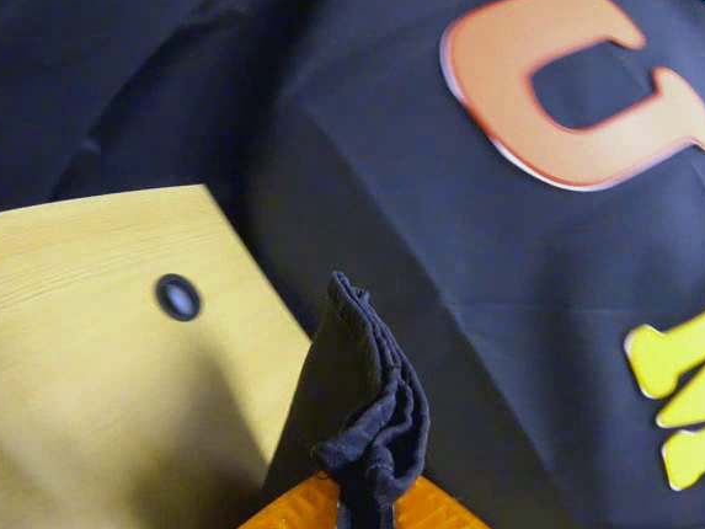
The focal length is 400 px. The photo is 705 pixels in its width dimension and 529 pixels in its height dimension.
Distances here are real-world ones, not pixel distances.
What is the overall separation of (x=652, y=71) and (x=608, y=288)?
1.010 feet

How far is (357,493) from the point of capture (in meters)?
0.106

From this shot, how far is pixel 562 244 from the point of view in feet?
1.208

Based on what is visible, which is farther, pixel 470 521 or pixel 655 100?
pixel 655 100

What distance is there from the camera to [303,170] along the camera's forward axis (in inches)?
17.16

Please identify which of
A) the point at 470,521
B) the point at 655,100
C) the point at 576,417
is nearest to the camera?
the point at 470,521

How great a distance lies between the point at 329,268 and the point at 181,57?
1.375ft

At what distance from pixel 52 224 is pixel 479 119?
423mm

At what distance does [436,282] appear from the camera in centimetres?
41.2

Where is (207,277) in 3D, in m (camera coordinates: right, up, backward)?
(-0.156, -0.013, -0.403)

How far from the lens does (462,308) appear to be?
409 millimetres

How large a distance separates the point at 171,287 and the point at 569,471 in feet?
1.890

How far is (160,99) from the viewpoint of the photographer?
0.493 meters

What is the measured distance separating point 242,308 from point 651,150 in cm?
49.9

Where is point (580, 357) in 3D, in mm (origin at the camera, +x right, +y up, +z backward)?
(259, -113, -382)

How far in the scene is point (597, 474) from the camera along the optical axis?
40.8 cm

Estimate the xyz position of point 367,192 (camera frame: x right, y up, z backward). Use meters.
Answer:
(0.015, 0.088, -0.414)

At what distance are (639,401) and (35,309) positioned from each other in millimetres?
639

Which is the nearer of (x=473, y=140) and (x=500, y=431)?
(x=473, y=140)

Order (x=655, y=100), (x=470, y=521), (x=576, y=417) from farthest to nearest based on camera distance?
(x=576, y=417), (x=655, y=100), (x=470, y=521)

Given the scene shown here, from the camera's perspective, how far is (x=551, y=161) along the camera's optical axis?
36.0 cm

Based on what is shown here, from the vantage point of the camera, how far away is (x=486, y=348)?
0.412 metres

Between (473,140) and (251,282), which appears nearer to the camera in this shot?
(473,140)
